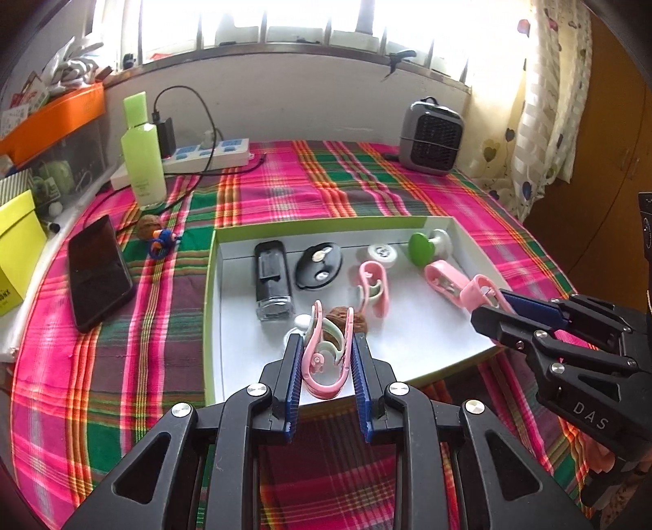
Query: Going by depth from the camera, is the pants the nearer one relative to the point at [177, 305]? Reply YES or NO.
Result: Not in this picture
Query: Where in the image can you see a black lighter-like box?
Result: [271, 279]
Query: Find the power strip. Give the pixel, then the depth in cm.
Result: [204, 157], 32 cm
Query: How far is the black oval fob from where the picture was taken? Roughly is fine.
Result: 20 cm
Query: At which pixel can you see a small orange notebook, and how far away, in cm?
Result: No small orange notebook in this image
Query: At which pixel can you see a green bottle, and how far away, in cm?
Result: [143, 161], 22 cm
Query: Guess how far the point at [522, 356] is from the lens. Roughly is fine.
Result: 17 cm
